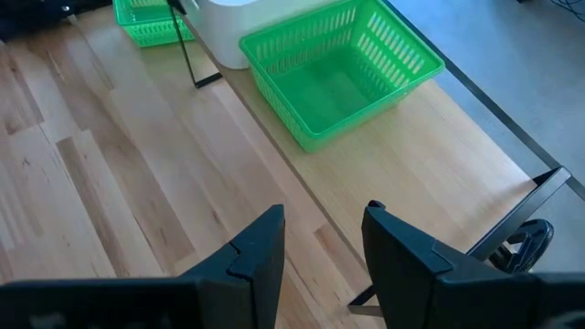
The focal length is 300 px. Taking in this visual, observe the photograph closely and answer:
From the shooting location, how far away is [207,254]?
0.367 m

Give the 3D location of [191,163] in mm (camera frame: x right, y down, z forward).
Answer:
(-150, -3, 416)

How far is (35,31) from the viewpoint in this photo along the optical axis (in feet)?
1.553

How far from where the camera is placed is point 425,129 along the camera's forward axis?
0.308 meters

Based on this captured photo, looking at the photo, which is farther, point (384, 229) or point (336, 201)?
point (336, 201)

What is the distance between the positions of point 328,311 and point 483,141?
26.2 cm

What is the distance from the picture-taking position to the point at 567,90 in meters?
1.887

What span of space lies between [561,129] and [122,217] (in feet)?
7.448

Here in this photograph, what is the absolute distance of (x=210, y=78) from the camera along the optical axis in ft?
1.576

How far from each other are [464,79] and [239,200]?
1.878 metres

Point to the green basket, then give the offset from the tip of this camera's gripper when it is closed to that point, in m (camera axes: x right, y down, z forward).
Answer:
[338, 68], offset (0.035, -0.127, 0.222)

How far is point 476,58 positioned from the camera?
6.240 feet

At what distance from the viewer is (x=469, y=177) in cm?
29.0

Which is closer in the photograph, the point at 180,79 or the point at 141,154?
the point at 141,154

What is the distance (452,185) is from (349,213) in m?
0.109

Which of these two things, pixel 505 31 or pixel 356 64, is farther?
pixel 505 31

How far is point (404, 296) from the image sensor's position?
74 mm

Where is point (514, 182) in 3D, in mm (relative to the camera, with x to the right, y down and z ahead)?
(217, 17, 295)
